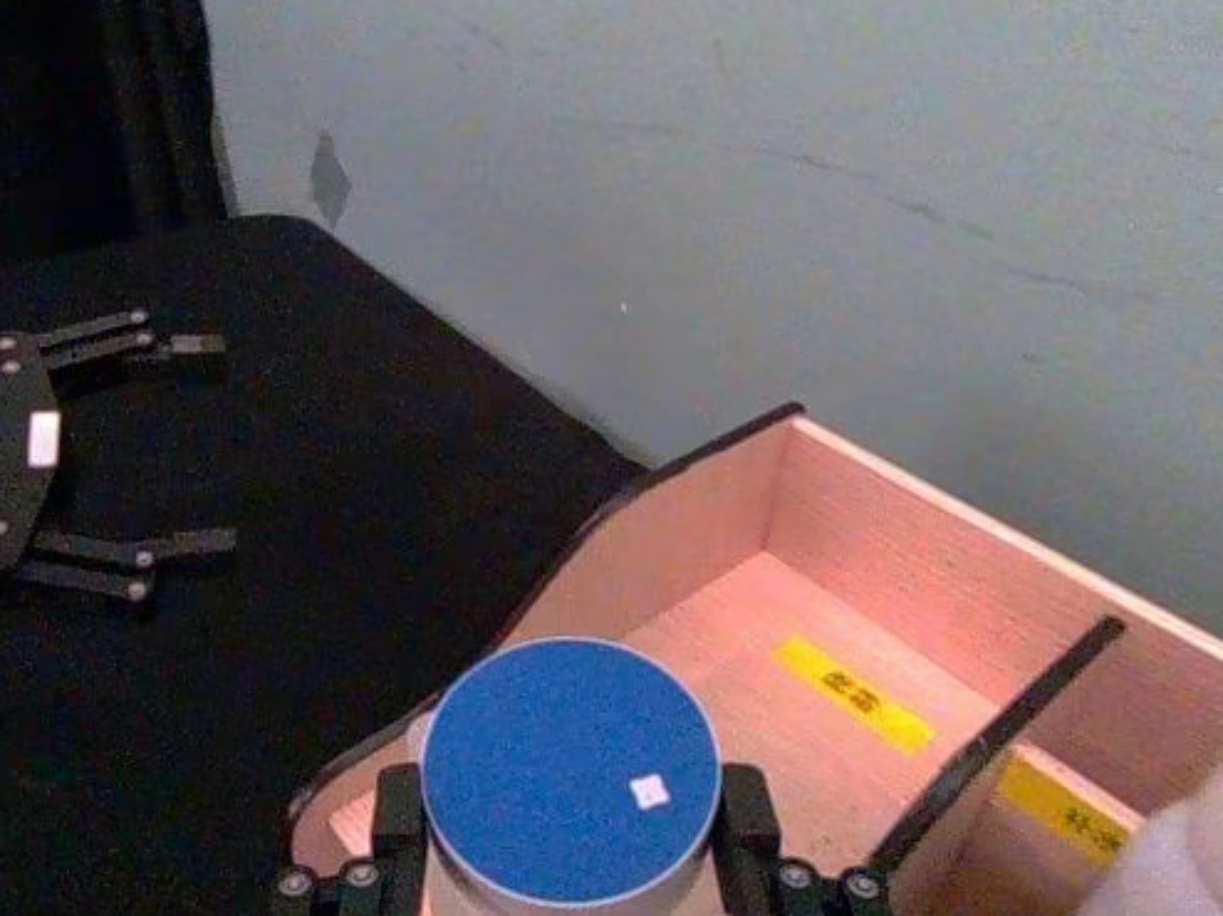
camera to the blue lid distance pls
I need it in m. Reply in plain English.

Looks like 0.147 metres.

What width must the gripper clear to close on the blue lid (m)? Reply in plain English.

The blue lid: about 0.045 metres.

